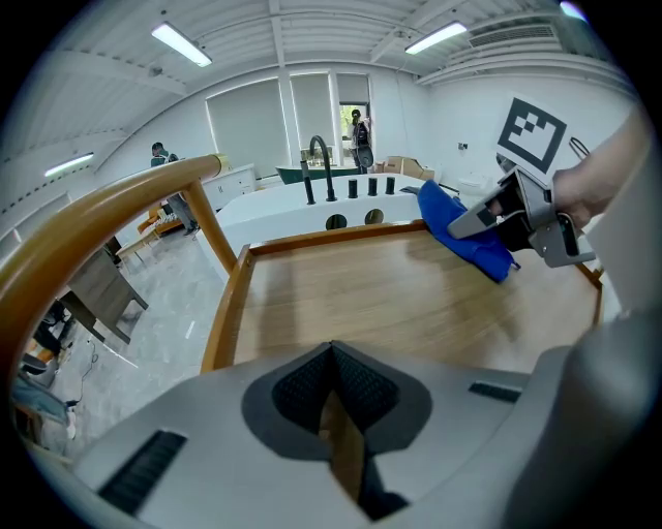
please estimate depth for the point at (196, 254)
64.2 inches.

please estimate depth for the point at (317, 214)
27.5 inches.

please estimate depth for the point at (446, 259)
6.8 inches.

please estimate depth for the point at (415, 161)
86.0 inches.

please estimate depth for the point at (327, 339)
4.8 inches.

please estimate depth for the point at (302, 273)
7.0 inches.

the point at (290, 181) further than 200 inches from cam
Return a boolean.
False

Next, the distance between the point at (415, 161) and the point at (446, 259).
117.6 inches.

